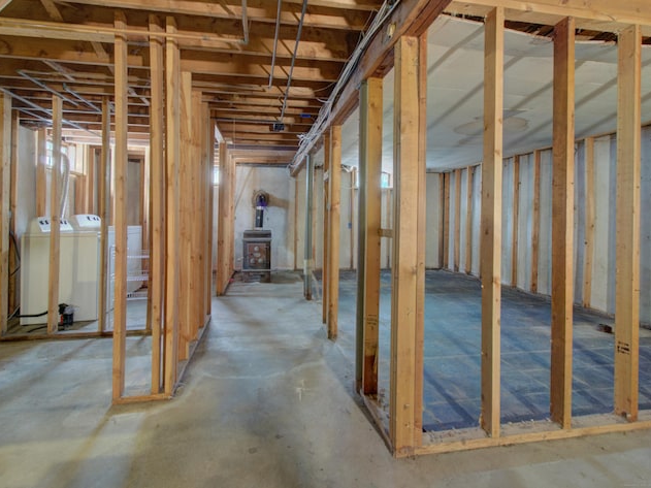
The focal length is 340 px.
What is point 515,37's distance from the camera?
6.59ft

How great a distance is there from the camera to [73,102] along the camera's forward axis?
3389 mm

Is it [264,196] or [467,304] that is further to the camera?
[264,196]

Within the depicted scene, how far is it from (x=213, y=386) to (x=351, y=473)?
4.01 feet

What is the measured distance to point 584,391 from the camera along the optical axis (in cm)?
228

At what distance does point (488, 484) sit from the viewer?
1.47 m

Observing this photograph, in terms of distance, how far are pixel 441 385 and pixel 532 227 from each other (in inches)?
164

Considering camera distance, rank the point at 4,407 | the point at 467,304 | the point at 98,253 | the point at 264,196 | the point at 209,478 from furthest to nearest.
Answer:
the point at 264,196, the point at 467,304, the point at 98,253, the point at 4,407, the point at 209,478

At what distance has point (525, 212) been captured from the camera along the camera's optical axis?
223 inches

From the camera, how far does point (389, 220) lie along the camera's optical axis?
26.5 feet

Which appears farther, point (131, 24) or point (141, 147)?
point (141, 147)

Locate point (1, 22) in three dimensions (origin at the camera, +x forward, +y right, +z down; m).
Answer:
(1.99, -1.89, -1.30)

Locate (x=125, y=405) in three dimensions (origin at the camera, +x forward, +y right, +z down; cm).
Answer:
(211, -124, 100)

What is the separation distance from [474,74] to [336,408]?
8.82ft

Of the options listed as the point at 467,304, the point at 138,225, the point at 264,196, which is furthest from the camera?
the point at 264,196

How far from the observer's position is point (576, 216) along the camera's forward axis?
476cm

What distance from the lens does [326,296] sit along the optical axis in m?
3.70

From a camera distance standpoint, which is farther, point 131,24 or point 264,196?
point 264,196

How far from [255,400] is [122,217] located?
143 cm

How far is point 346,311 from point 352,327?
716 millimetres

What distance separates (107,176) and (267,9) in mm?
2561

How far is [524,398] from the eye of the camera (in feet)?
7.18

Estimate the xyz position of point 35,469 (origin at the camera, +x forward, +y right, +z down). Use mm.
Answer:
(1541, -1310, 1021)
